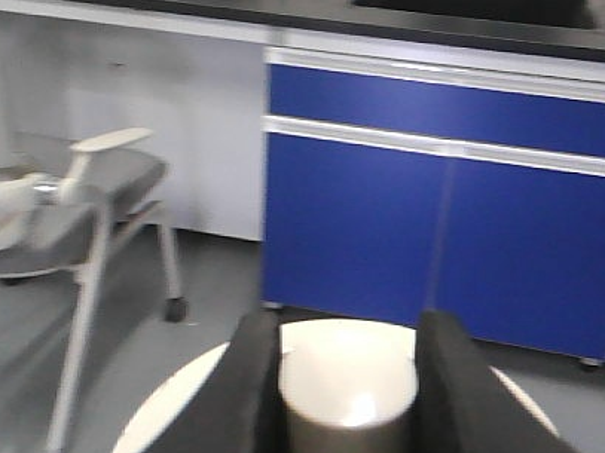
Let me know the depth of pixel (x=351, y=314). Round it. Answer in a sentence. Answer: In camera coordinates, pixel (x=351, y=314) has a depth of 171cm.
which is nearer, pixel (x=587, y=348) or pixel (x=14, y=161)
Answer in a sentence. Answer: Depth-wise, of pixel (x=587, y=348) and pixel (x=14, y=161), the nearer is pixel (x=14, y=161).
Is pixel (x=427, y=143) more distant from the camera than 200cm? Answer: No
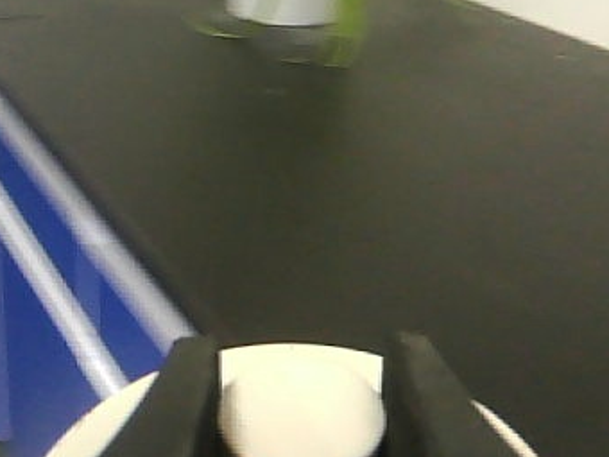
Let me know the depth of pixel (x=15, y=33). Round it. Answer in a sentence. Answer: In camera coordinates, pixel (x=15, y=33) has a depth of 113cm.
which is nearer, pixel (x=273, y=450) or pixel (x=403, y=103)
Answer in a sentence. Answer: Depth-wise, of pixel (x=273, y=450) and pixel (x=403, y=103), the nearer is pixel (x=273, y=450).
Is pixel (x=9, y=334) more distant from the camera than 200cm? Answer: No
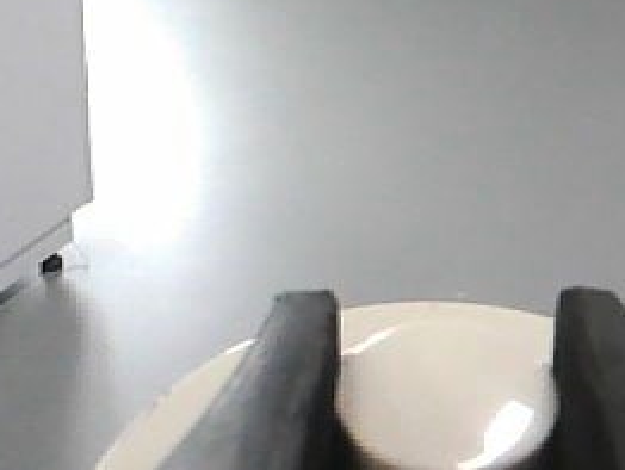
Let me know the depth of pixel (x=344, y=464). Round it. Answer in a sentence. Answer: In camera coordinates, pixel (x=344, y=464) has a depth of 11cm.
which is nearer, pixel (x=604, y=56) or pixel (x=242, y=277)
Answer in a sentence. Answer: Depth-wise, of pixel (x=604, y=56) and pixel (x=242, y=277), the nearer is pixel (x=242, y=277).
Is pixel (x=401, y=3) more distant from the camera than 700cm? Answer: No
